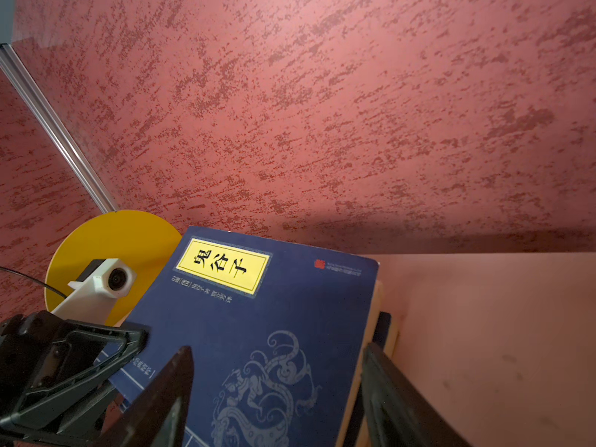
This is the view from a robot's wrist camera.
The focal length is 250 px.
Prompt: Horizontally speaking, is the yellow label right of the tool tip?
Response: No

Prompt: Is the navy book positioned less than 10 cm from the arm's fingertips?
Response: Yes

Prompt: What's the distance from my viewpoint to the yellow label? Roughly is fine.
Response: Approximately 19 cm

